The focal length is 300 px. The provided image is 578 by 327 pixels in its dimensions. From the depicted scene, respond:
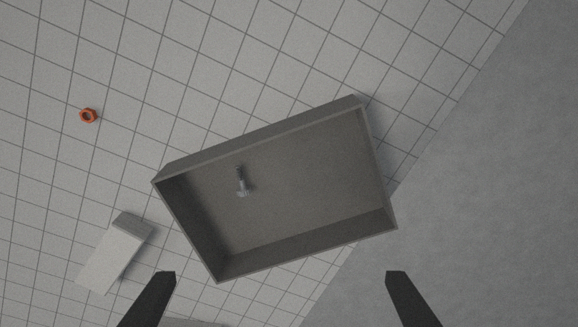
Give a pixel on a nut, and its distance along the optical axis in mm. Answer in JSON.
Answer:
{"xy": [85, 117], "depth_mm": 219}

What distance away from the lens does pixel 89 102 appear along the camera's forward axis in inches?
8.55

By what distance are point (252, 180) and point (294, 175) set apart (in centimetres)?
3.4

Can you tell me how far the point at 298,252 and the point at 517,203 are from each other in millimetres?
1455

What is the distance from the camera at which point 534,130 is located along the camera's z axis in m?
1.164

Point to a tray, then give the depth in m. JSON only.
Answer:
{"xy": [289, 194], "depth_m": 0.246}

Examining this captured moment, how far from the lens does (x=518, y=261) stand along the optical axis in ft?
4.687

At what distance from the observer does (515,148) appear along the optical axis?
47.04 inches

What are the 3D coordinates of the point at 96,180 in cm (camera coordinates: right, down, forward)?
(-15.7, 1.4, 24.2)

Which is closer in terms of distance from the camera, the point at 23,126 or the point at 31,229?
the point at 23,126

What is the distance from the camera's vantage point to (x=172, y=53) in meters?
0.205

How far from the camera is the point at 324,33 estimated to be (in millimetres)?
201

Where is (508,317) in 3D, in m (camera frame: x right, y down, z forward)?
(1.180, 0.828, 1.582)

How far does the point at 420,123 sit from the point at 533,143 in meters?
1.301

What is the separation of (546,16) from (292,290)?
4.203 ft

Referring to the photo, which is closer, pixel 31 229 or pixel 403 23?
pixel 403 23

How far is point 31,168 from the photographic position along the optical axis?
0.237 meters

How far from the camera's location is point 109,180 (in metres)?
0.243

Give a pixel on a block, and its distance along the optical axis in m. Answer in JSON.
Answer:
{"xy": [113, 253], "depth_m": 0.247}

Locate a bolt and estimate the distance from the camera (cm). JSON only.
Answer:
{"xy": [242, 186], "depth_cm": 23.3}

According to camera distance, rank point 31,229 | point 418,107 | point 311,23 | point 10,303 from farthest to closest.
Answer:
point 10,303, point 31,229, point 418,107, point 311,23
